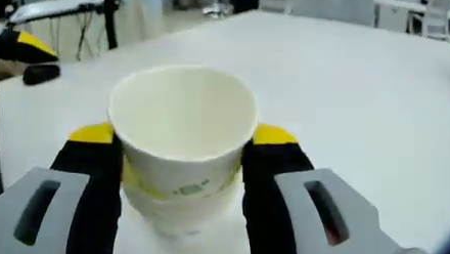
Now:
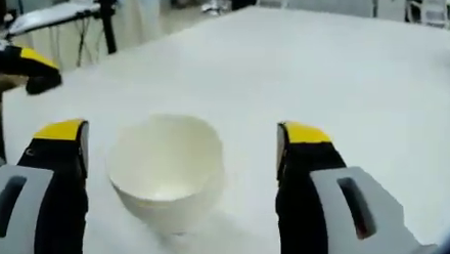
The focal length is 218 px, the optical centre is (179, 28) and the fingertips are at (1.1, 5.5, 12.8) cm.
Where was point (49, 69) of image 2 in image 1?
[48, 56]
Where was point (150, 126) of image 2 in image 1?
[158, 119]
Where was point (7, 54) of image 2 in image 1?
[4, 38]
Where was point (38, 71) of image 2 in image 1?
[36, 57]
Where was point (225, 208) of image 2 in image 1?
[229, 207]
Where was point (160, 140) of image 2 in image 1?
[168, 135]
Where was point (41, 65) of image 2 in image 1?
[39, 51]
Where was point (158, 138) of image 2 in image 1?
[166, 133]
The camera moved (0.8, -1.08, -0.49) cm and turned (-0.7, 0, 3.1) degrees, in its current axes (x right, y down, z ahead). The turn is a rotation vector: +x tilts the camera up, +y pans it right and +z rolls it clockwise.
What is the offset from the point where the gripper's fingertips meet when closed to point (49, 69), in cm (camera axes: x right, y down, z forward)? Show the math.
In image 1: (48, 56)
Lens distortion: too large to triangulate
Estimated depth: about 20.7 cm
Right of the camera: about -14.3 cm
Down from the camera: about 4.5 cm
From the fingertips = (right, down, depth) - fingertips = (-14.3, 4.5, 20.7) - (1.1, 5.5, 12.8) = (-15.4, -1.0, 7.9) cm
Between the fingers? no
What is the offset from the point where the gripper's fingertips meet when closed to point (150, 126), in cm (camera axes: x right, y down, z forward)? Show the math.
In image 1: (158, 119)
Lens distortion: too large to triangulate
Estimated depth: about 14.9 cm
Right of the camera: about -2.1 cm
Down from the camera: about 7.3 cm
From the fingertips = (right, down, depth) - fingertips = (-2.1, 7.3, 14.9) - (1.1, 5.5, 12.8) = (-3.2, 1.8, 2.1) cm
Between the fingers? no
